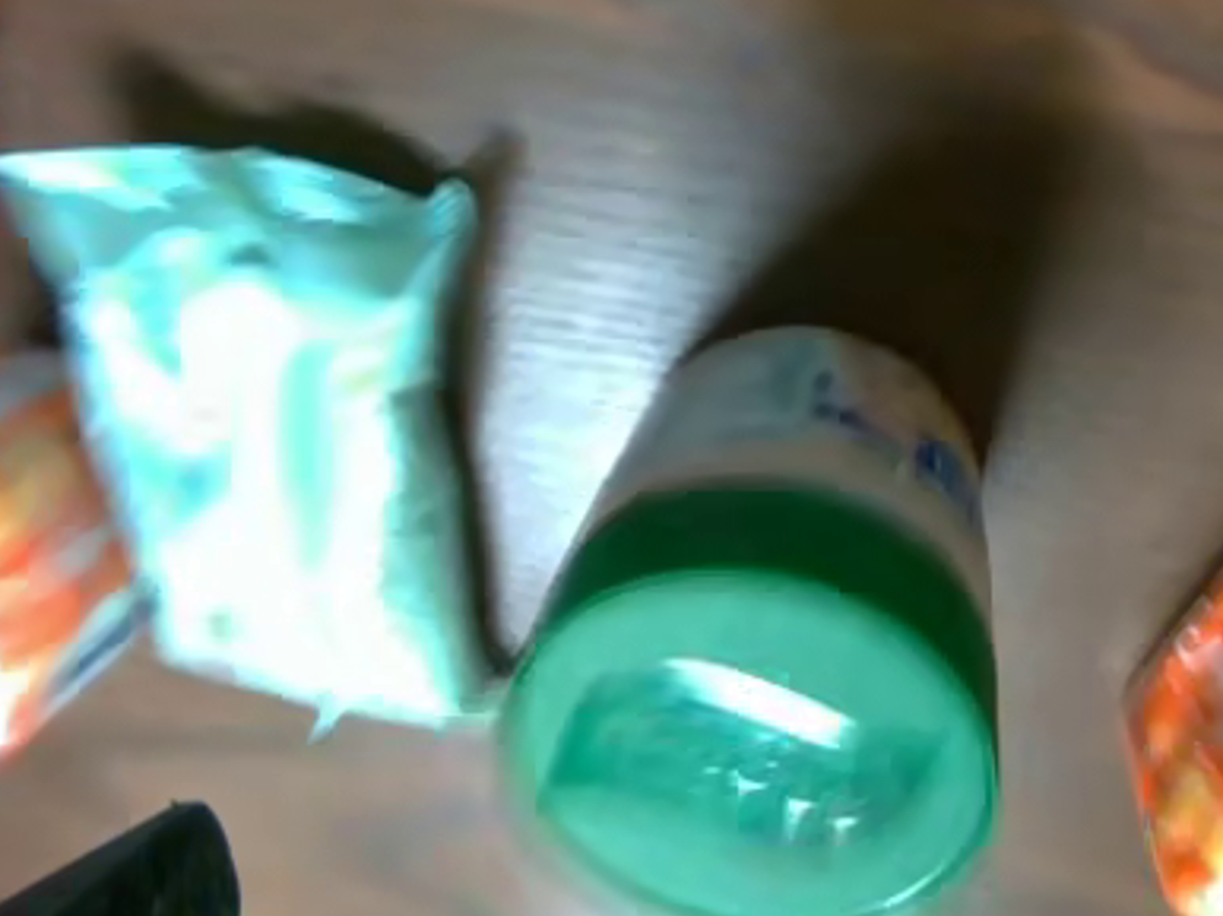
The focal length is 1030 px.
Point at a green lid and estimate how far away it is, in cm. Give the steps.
Pixel: (749, 730)
Edge pixels: (508, 713), (990, 713)
Span in the image = 990 - 508 = 482 px
Physical span ~ 6.5 cm
Depth = focal length * physical span / span in the image = 1030 * 6.5 / 482 = 13.9 cm
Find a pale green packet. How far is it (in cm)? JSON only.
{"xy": [248, 267], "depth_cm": 18.1}
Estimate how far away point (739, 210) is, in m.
0.182
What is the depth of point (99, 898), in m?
0.076
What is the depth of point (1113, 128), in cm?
16.5
